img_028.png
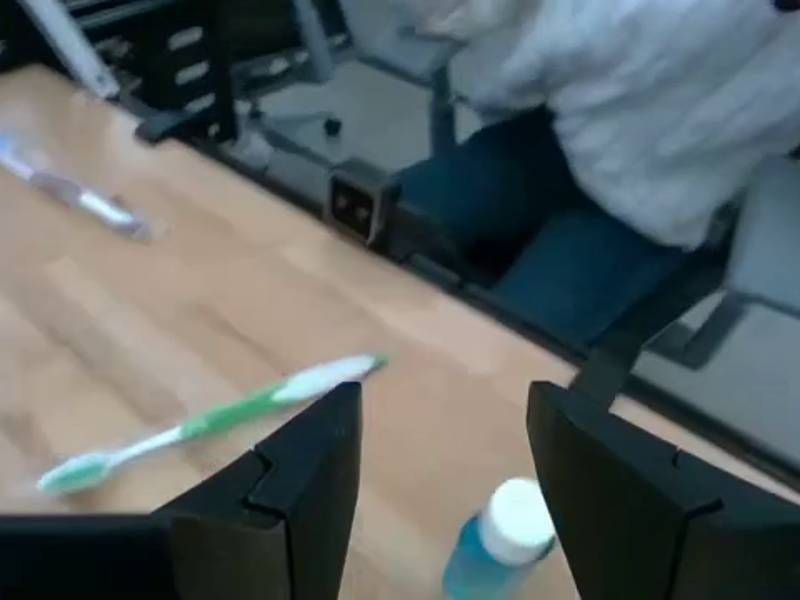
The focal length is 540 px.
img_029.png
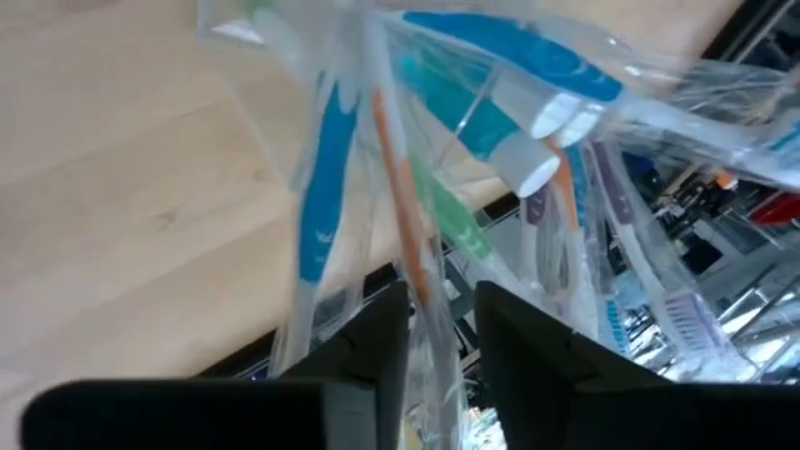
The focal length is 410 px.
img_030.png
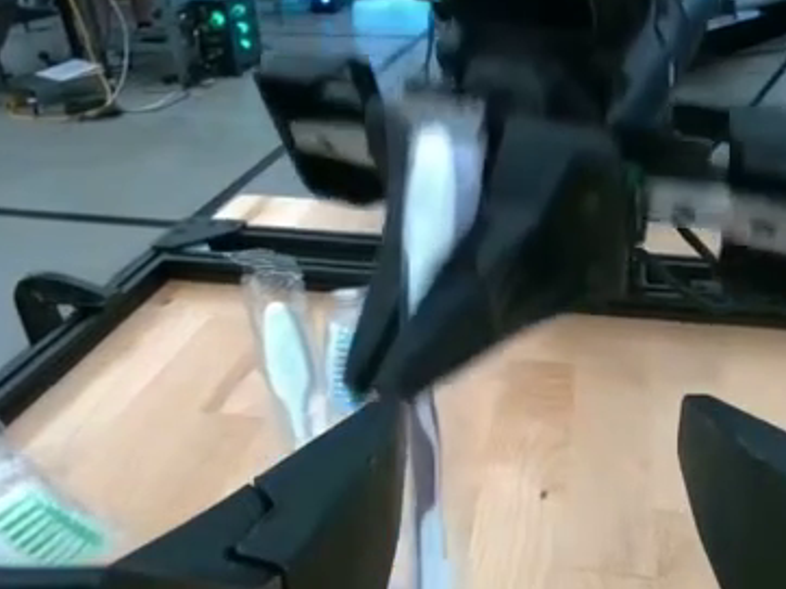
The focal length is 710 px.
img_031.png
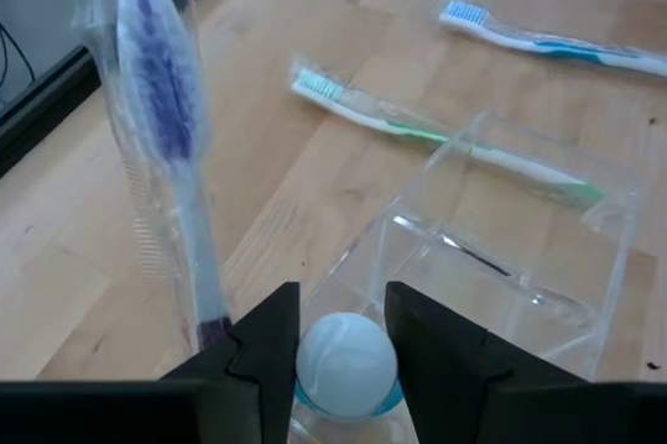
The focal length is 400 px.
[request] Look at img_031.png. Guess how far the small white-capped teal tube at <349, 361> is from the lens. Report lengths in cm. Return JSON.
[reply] {"result_cm": 8.1}
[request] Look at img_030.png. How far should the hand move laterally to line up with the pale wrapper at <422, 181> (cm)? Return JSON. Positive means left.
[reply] {"left_cm": 2.3}
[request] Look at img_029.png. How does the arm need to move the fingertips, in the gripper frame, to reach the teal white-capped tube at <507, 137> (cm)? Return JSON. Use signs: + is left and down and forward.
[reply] {"left_cm": -2.6, "down_cm": -3.5, "forward_cm": 4.9}
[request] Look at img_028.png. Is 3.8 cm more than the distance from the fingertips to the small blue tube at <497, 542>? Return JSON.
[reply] {"result": false}
